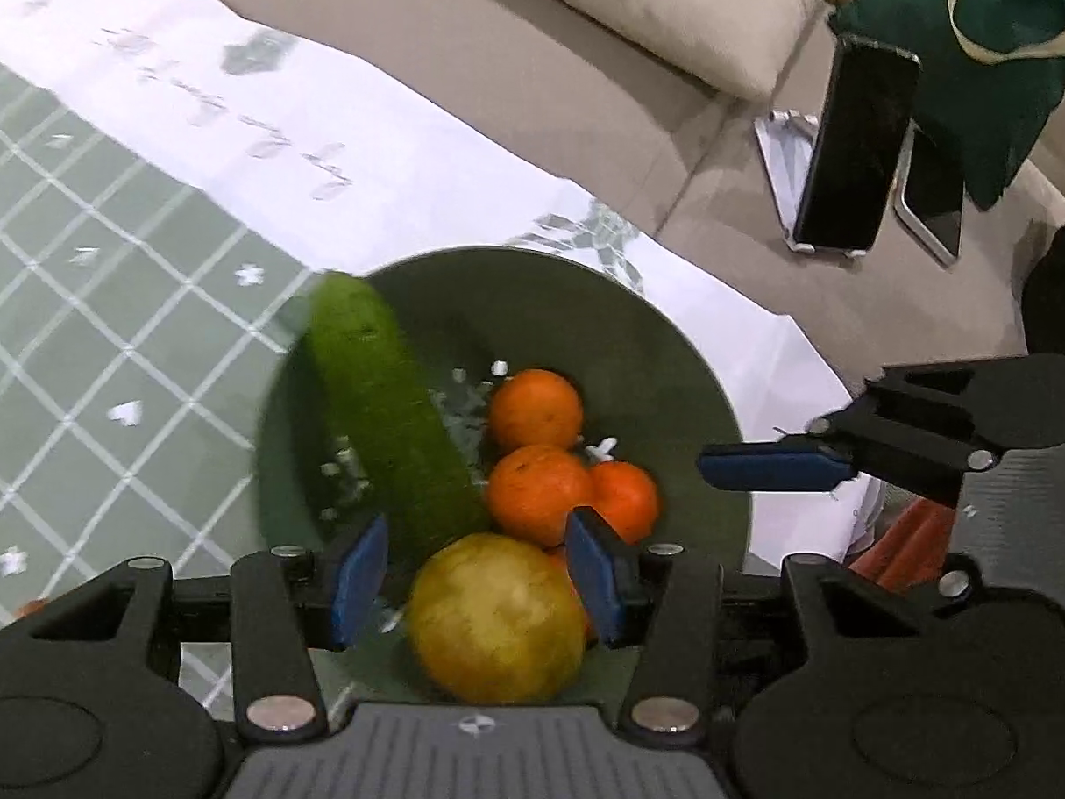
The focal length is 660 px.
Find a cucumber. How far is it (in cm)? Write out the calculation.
Position in the image: (381, 409)
Edge pixels: (343, 433), (428, 394)
Apparent size = sqrt((428 - 343)^2 + (433 - 394)^2) = 94 px
Actual size: about 3.4 cm
Depth = focal length * actual size / apparent size = 660 * 3.4 / 94 = 23.9 cm
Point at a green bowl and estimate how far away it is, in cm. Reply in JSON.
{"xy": [473, 314], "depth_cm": 30.5}
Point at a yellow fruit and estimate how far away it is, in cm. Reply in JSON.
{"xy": [493, 618], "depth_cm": 20.7}
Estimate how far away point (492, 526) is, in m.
0.270
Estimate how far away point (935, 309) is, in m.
0.437
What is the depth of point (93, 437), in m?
0.284
